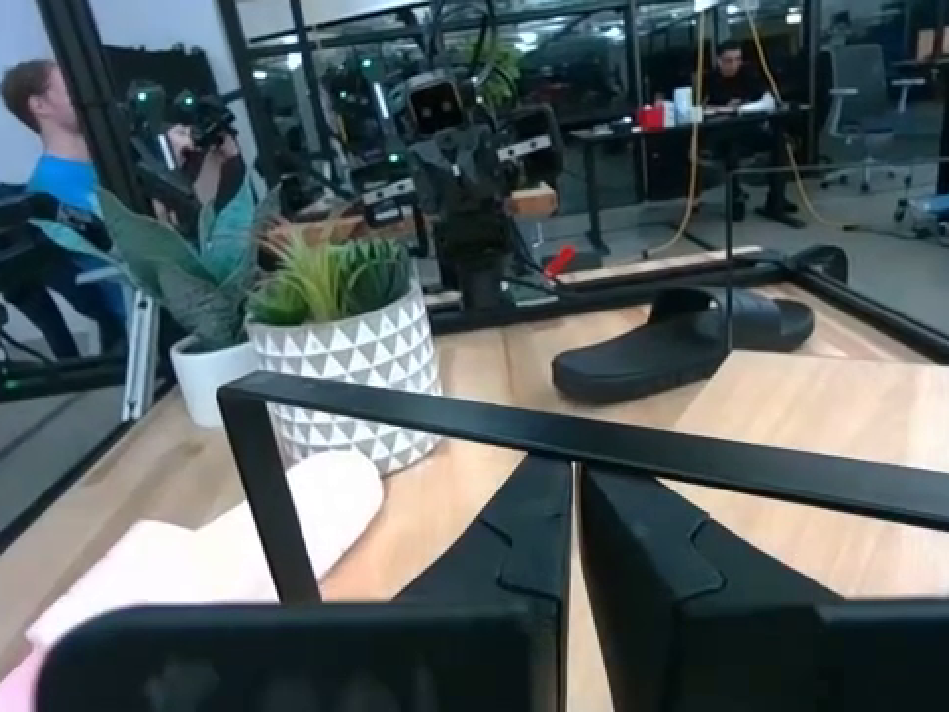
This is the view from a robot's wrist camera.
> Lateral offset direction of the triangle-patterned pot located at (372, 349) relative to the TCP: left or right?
left
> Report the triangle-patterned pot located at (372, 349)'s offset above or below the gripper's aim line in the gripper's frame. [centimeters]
down: 10
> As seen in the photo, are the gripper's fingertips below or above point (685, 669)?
above
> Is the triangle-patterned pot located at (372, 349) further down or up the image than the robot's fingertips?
up
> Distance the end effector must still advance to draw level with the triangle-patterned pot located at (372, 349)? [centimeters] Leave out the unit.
33
